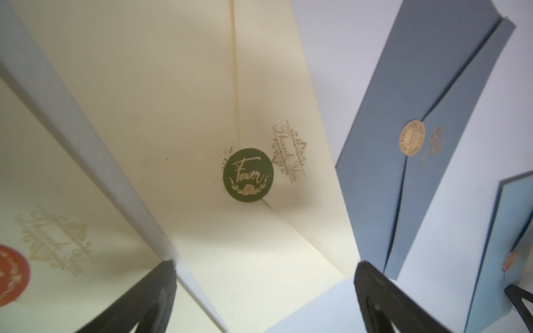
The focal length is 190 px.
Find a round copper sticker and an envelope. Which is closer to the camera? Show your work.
Round copper sticker: pixel (413, 132), depth ≈ 14.4 cm
Envelope: pixel (186, 78), depth ≈ 9.2 cm
Compare the depths: 9.2 < 14.4
Closer to the camera: envelope
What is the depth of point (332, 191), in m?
0.135
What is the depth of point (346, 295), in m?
0.164
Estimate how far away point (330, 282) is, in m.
0.156
